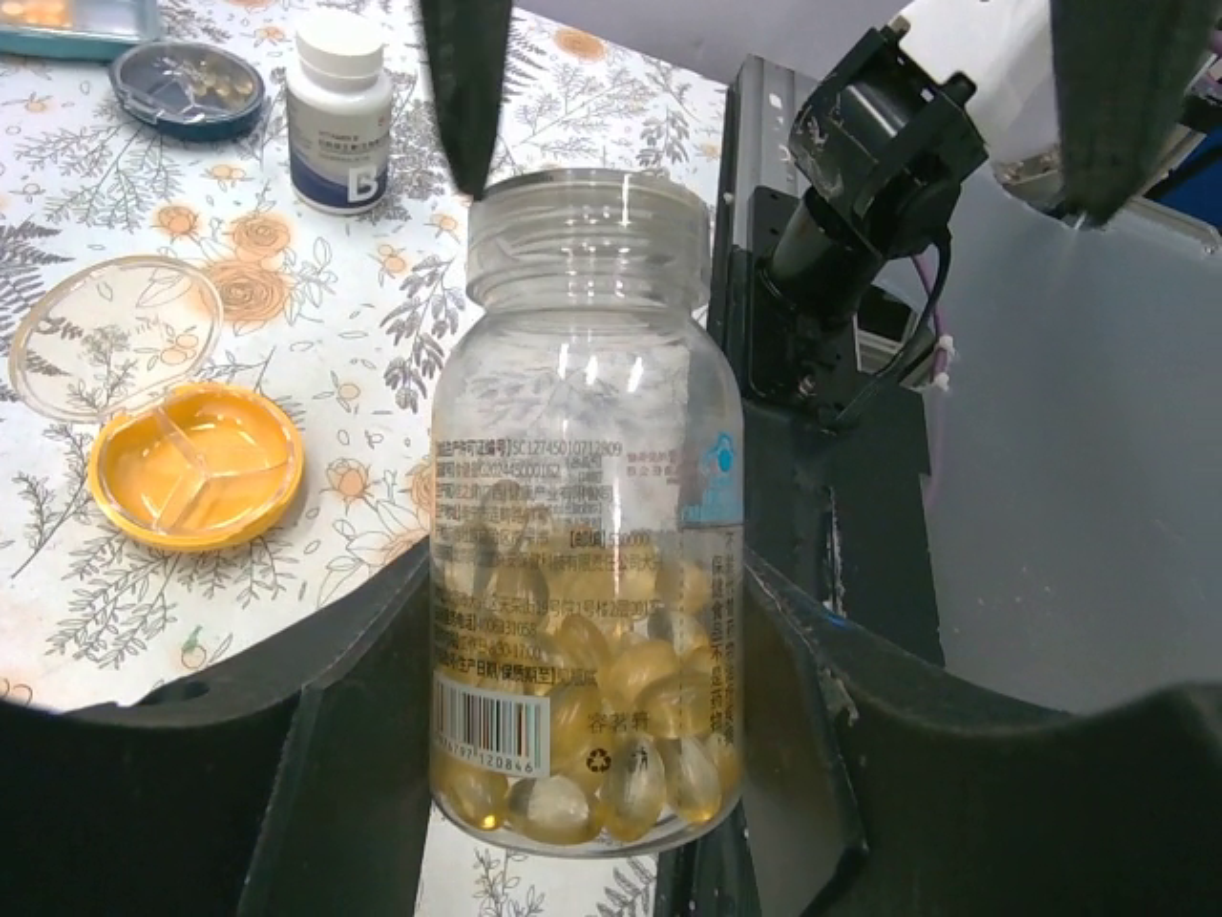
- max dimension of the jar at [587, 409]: 0.094 m.
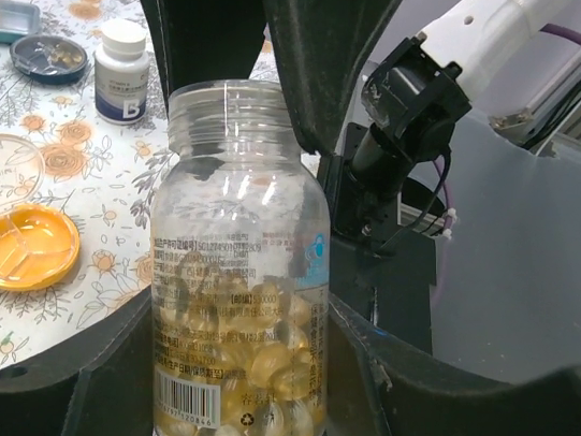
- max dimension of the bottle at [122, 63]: 0.094 m.
